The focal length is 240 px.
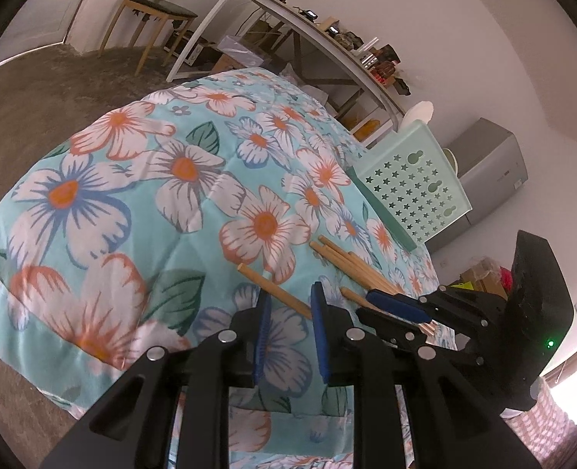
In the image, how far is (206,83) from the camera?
0.213 m

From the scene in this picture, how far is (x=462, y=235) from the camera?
1.971m

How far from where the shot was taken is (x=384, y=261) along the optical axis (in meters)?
0.247

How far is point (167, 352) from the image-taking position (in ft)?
0.203

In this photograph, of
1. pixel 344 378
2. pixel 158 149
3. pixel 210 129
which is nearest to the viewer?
pixel 344 378

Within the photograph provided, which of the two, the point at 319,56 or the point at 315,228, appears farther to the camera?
the point at 319,56

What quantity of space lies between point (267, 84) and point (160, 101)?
241 millimetres

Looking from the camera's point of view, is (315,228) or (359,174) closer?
(315,228)

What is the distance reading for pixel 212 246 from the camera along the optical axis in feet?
0.348

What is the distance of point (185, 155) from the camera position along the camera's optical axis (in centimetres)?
12.2

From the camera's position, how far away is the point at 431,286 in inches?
13.98

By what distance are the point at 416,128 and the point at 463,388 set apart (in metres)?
0.288

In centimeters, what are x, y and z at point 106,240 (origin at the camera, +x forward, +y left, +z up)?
(7.0, 6.9, -0.2)

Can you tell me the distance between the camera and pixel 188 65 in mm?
1287

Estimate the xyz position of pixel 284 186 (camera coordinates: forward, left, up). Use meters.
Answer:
(0.176, 0.003, 0.036)

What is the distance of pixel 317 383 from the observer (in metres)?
0.104

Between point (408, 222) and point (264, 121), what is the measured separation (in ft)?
0.853

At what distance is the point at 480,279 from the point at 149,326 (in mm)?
1919

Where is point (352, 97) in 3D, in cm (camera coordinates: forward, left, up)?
(171.8, -54.5, 116.6)

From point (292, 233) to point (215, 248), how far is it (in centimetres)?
6.0

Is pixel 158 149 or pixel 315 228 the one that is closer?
pixel 158 149

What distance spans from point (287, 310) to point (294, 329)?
0.036 feet

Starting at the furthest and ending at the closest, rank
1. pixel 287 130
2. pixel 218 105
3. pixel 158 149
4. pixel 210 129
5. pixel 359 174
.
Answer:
pixel 359 174
pixel 287 130
pixel 218 105
pixel 210 129
pixel 158 149
